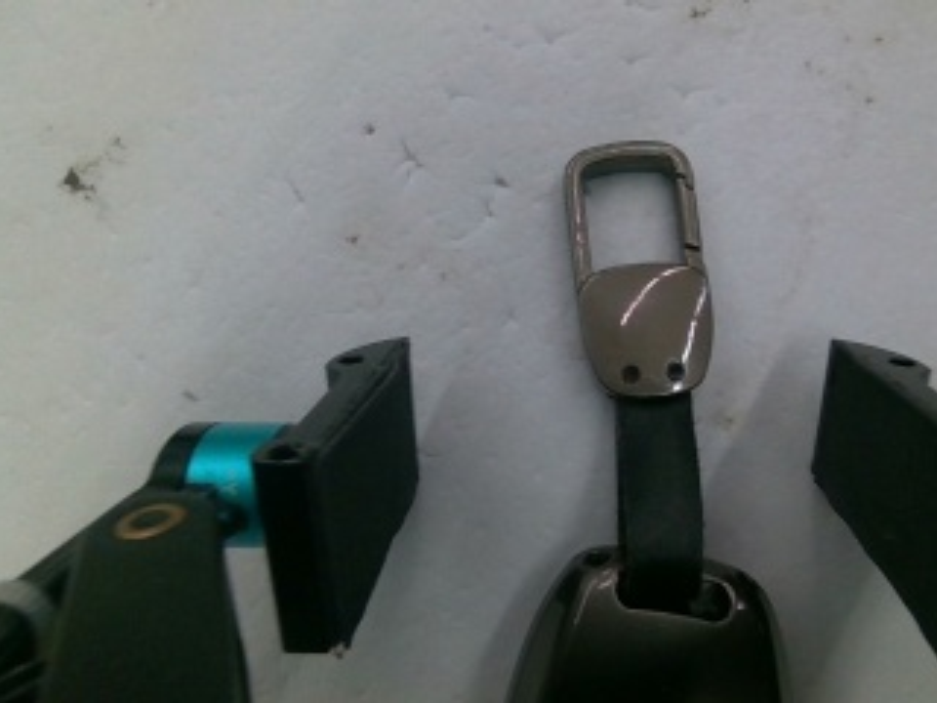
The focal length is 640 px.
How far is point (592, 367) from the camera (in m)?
0.099
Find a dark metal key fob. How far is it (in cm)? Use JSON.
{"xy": [645, 645], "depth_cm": 8.5}
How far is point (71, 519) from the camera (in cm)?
10.4
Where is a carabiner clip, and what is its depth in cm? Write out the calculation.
Location: (639, 250)
Endpoints: (621, 145), (658, 397)
Apparent span = sqrt((658 - 621)^2 + (397 - 145)^2) = 255 px
Actual span: about 4.3 cm
Distance from the camera = focal length * actual span / apparent span = 640 * 4.3 / 255 = 10.8 cm
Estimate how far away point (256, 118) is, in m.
0.112
